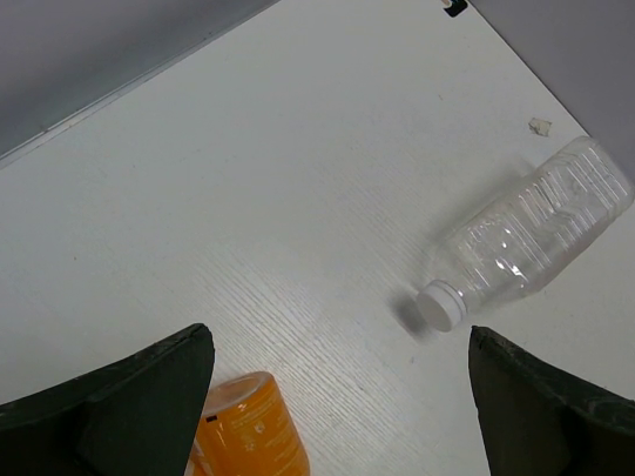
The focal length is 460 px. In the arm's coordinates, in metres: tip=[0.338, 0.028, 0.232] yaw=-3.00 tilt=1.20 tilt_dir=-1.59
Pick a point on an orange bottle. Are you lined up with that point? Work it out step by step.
Orange bottle: at (252, 456)
Where the gripper would land, going straight down: (251, 379)
Offset right in the image: about 0.000 m
Offset up in the image: about -0.048 m
Image right, in the arm's axes = (cos(yaw), sin(yaw)) = (cos(-3.00), sin(-3.00)) = (-0.990, -0.141)
Image up, in the arm's axes = (-sin(yaw), cos(yaw)) = (0.141, -0.990)
Move = offset right * image right + offset up * image up = 0.000 * (-0.990, -0.141) + (-0.048) * (0.141, -0.990) = (-0.007, 0.048) m
New position = tip + move = (0.338, 0.028) + (-0.007, 0.048) = (0.331, 0.076) m
Distance to move = sqrt((-0.007)^2 + 0.048^2) = 0.049 m
Lined up (within 0.02 m)? 0.049 >= 0.02, so no
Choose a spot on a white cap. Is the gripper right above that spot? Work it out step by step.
White cap: at (440, 303)
Where the gripper would land, going straight down: (251, 379)
Offset right in the image: about 0.137 m
Offset up in the image: about 0.059 m
Image right, in the arm's axes = (cos(yaw), sin(yaw)) = (cos(-3.00), sin(-3.00)) = (-0.990, -0.141)
Image up, in the arm's axes = (-sin(yaw), cos(yaw)) = (0.141, -0.990)
Move = offset right * image right + offset up * image up = 0.137 * (-0.990, -0.141) + 0.059 * (0.141, -0.990) = (-0.127, -0.078) m
New position = tip + move = (0.338, 0.028) + (-0.127, -0.078) = (0.211, -0.050) m
Distance to move = sqrt((-0.127)^2 + (-0.078)^2) = 0.149 m
Lined up (within 0.02 m)? 0.149 >= 0.02, so no
